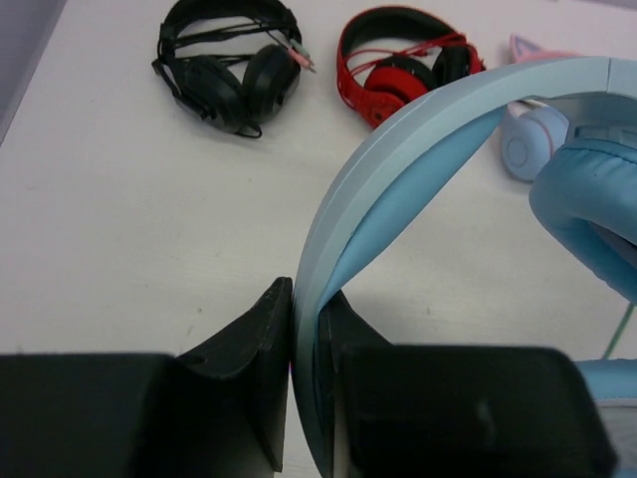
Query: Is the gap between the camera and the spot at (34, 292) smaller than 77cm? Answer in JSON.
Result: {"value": true}
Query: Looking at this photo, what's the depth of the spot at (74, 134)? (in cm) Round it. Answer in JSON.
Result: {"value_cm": 44}
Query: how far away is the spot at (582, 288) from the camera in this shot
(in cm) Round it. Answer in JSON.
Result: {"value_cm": 44}
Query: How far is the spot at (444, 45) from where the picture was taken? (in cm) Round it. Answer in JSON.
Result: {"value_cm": 44}
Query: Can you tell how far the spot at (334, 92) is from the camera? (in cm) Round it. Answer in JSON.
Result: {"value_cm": 48}
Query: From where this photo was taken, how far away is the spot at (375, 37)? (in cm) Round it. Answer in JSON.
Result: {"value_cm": 50}
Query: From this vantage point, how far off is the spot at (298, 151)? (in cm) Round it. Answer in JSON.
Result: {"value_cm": 46}
